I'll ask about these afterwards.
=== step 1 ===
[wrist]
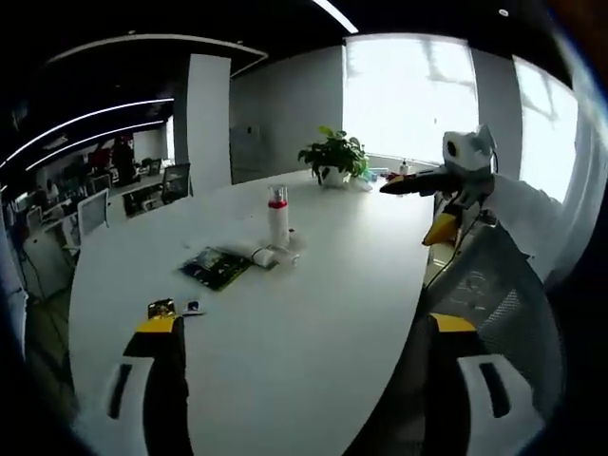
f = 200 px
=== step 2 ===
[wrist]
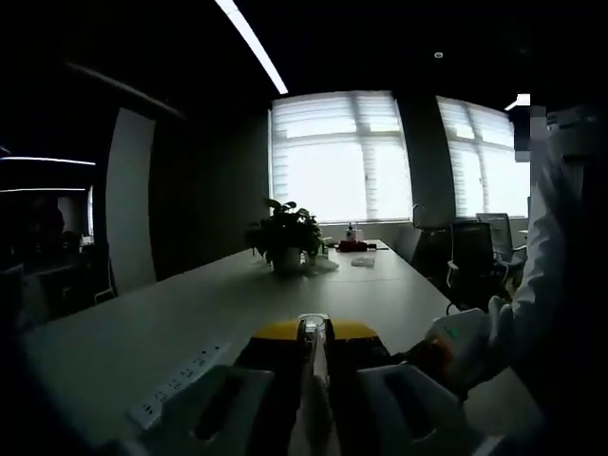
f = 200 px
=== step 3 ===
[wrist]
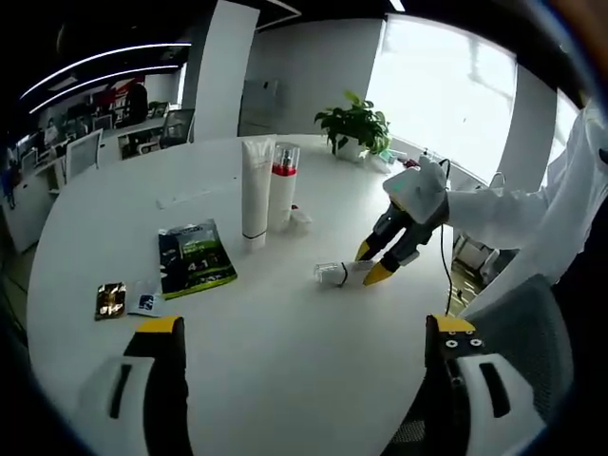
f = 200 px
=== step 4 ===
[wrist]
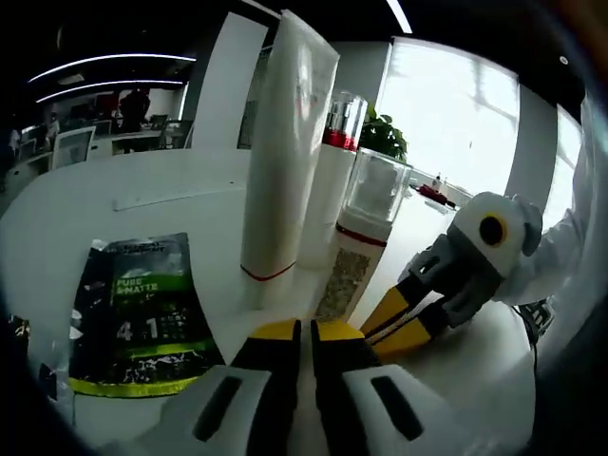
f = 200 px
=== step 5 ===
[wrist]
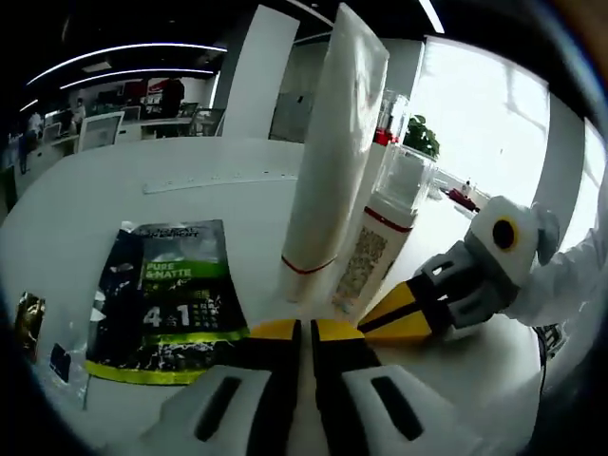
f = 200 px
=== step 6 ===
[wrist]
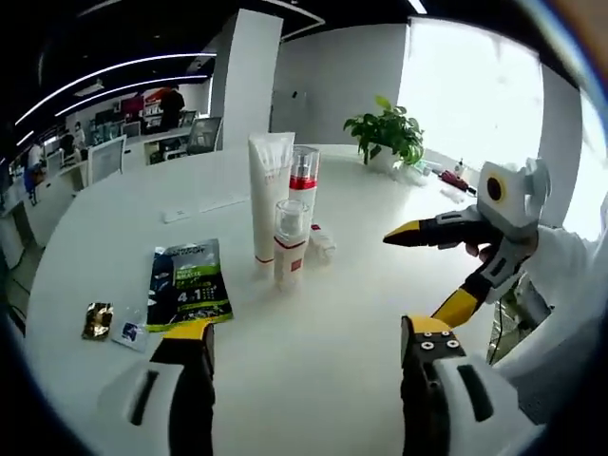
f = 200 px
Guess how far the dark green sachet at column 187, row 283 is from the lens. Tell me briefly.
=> Close to 233 mm.
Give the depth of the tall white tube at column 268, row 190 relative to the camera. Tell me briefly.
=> Estimated at 204 mm.
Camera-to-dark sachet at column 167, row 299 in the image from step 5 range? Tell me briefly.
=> It's roughly 105 mm from the lens.
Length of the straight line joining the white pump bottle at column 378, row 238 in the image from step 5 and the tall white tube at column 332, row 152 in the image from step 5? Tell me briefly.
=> My estimate is 52 mm.
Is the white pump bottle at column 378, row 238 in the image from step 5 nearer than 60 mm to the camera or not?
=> No.
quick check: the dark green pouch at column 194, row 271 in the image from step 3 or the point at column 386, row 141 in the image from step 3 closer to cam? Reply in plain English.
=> The dark green pouch at column 194, row 271 in the image from step 3.
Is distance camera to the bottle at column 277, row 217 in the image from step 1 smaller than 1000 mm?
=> Yes.
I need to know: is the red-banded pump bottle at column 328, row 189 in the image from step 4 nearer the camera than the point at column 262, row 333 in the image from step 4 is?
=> No.
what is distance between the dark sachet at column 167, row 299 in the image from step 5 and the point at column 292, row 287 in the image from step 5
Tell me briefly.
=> I get 91 mm.
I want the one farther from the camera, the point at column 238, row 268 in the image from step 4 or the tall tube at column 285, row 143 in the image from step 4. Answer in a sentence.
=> My answer is the point at column 238, row 268 in the image from step 4.
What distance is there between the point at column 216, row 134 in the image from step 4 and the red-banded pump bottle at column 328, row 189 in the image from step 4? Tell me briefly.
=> Roughly 2776 mm in a straight line.
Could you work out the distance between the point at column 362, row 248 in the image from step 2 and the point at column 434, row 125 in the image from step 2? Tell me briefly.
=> 2073 mm or so.
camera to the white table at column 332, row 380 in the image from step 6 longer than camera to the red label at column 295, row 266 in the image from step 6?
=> No.
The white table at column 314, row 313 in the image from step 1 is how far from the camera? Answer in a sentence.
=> The white table at column 314, row 313 in the image from step 1 sits about 322 mm away.
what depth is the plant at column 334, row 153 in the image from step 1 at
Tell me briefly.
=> Maybe 1065 mm.
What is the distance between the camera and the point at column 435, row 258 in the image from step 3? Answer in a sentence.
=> The camera is 409 mm from the point at column 435, row 258 in the image from step 3.
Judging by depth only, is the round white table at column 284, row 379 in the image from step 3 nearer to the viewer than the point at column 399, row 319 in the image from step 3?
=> Yes.
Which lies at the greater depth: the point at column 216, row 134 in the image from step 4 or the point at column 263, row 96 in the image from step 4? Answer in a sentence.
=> The more distant is the point at column 216, row 134 in the image from step 4.
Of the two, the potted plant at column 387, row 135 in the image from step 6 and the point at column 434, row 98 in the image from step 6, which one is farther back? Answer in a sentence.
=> The point at column 434, row 98 in the image from step 6 sits farther back.
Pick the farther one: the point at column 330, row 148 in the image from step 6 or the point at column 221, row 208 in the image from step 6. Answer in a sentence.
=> The point at column 330, row 148 in the image from step 6 is the more distant one.
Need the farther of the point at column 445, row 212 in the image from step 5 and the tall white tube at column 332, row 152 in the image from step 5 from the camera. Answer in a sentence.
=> It's the point at column 445, row 212 in the image from step 5.
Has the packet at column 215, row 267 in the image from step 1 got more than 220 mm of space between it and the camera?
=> Yes.
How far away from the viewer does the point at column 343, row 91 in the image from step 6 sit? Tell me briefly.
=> Depth: 2273 mm.
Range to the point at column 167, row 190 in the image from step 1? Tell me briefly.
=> Close to 1841 mm.
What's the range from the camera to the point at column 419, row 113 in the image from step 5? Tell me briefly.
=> Its depth is about 1816 mm.
